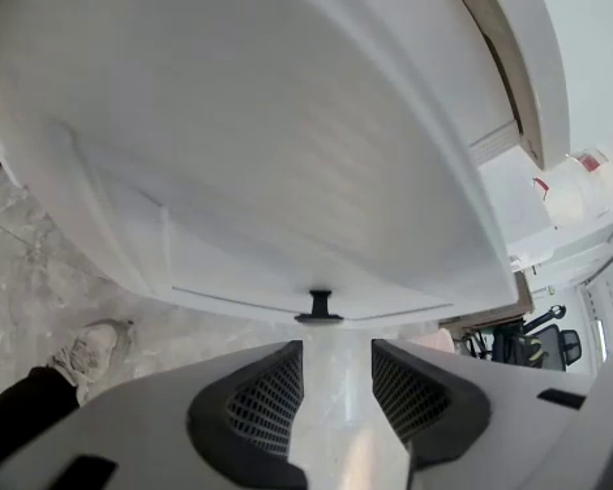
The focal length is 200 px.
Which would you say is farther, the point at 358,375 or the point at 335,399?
the point at 358,375

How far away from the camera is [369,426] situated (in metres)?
0.674

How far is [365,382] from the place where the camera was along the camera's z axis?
0.769 meters

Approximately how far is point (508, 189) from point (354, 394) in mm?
1024

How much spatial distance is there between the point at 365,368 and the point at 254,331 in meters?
0.557

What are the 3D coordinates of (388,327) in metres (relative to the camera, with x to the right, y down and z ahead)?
(0.450, 0.475, 1.001)

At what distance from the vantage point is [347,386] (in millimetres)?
714

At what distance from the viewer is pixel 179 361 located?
49.8 cm

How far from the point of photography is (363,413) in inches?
27.10

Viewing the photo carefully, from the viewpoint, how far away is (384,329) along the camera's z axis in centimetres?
97.9

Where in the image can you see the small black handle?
(320, 305)

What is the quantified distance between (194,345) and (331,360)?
1.662 feet

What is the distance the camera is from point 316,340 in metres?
0.729

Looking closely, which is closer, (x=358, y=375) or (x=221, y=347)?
(x=221, y=347)

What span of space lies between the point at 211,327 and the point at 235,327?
7.5cm

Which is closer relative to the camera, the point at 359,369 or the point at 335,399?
the point at 335,399

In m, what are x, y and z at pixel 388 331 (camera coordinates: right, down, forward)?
(0.446, 0.494, 0.989)

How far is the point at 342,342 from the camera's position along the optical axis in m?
0.793
